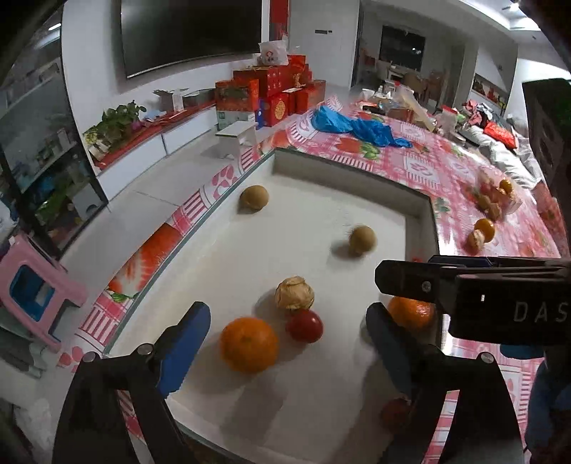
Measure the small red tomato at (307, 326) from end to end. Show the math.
Actual size ≈ 2.4 cm
Endpoints: (290, 318), (322, 334)
Apparent size = √((322 - 290)² + (334 - 318)²) = 36 px
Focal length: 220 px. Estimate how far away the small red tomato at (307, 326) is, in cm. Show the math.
Depth = focal length · actual size / apparent size = 220 · 2.4 / 36 = 14.7 cm
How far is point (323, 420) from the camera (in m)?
0.112
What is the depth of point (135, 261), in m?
0.152
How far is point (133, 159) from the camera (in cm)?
108.2
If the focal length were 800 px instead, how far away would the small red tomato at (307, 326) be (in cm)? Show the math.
Depth = focal length · actual size / apparent size = 800 · 2.4 / 36 = 53.3 cm
